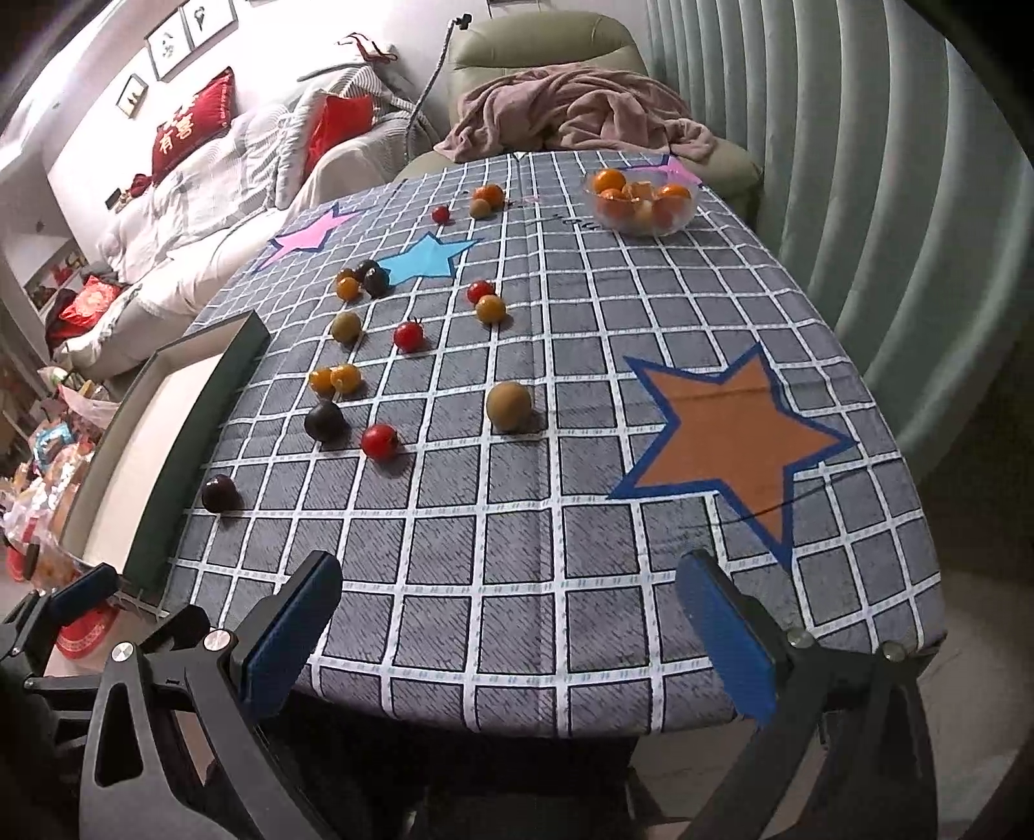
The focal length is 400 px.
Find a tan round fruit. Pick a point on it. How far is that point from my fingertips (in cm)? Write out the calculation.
Where the fingertips would meet: at (510, 551), depth ~ 12.9 cm
Tan round fruit: at (508, 406), depth ~ 21.5 cm
Forward = object depth - fingertip depth = 21.5 - 12.9 = 8.6 cm
Right of the fingertips ~ -0.1 cm
Down from the fingertips ~ -5.6 cm
Straight-line distance = sqrt(forward**2 + right**2 + down**2) = sqrt(8.6**2 + (-0.1)**2 + (-5.6)**2) = 10.3 cm
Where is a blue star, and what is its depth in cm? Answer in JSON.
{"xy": [428, 258], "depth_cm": 37.9}
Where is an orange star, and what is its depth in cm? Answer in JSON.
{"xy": [730, 435], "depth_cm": 20.0}
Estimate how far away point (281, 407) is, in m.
0.281
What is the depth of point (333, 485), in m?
0.226
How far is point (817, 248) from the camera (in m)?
0.580
